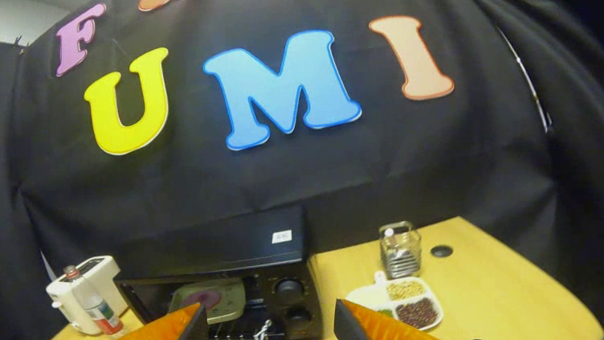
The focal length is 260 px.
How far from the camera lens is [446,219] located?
0.665 metres

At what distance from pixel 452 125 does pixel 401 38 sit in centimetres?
30.9

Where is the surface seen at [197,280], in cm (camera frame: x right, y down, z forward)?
(-14.6, 17.9, 31.7)

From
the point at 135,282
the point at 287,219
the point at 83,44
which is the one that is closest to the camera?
the point at 135,282

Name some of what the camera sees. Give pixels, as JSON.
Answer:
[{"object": "oven", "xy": [230, 283]}]

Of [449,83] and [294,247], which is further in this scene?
[449,83]

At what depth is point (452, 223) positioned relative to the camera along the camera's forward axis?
0.659 metres

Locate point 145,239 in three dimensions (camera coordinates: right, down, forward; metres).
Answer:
(-0.484, 0.236, 0.672)

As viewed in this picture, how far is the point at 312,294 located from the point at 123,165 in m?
0.681

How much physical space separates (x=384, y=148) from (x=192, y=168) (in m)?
0.510

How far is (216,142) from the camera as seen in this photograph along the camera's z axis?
0.648 m

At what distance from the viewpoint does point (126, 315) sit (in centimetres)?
43.9

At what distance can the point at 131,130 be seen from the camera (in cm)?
63.7

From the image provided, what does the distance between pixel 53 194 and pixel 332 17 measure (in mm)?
1134

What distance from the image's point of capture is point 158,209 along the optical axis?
66.5cm

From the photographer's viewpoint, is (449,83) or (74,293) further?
(449,83)

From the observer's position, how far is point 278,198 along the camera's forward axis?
661mm

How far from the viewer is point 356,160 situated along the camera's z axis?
25.52 inches
